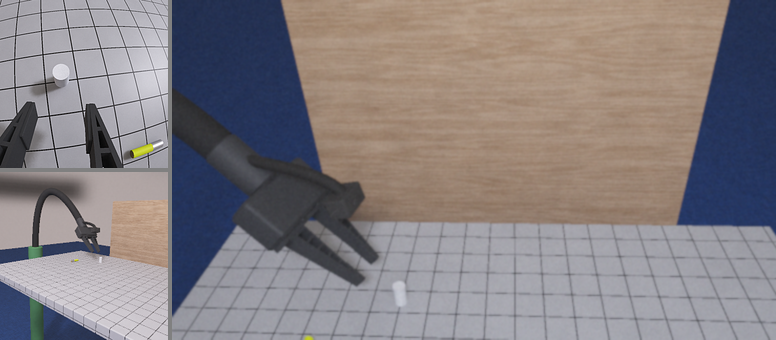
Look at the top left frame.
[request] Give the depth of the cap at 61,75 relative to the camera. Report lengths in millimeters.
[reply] 119 millimeters
